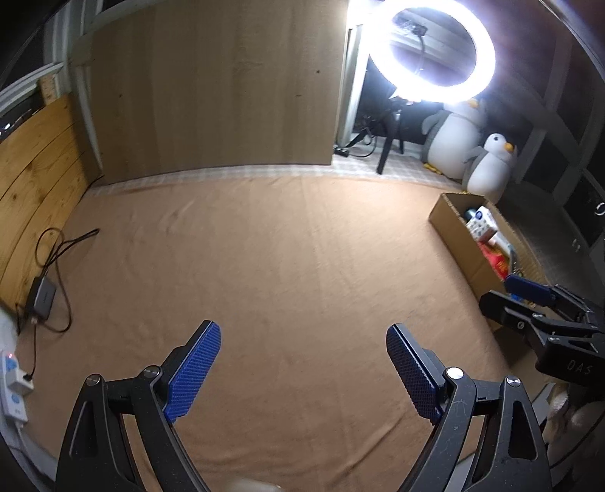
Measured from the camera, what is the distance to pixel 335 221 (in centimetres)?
39.8

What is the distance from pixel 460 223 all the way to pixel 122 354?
570 millimetres

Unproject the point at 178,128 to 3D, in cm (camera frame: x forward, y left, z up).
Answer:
(42.4, 29.0, 30.1)

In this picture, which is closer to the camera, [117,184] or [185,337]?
[185,337]

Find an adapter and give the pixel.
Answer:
(45, 295)

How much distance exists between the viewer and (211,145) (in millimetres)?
466

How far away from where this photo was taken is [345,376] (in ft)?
0.799

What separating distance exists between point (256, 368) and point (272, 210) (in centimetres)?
26.2

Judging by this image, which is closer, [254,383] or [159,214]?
[254,383]

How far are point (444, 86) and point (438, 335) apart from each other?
510 mm

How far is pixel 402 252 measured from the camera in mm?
371

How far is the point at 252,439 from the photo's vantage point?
0.188 meters

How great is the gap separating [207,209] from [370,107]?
479mm

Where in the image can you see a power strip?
(15,407)

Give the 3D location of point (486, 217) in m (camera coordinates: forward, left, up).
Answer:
(0.332, -0.344, 0.076)

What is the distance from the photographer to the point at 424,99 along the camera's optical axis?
1.300ft

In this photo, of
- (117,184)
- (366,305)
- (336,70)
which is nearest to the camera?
(366,305)

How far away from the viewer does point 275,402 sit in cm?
21.8

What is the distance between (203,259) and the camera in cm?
32.3
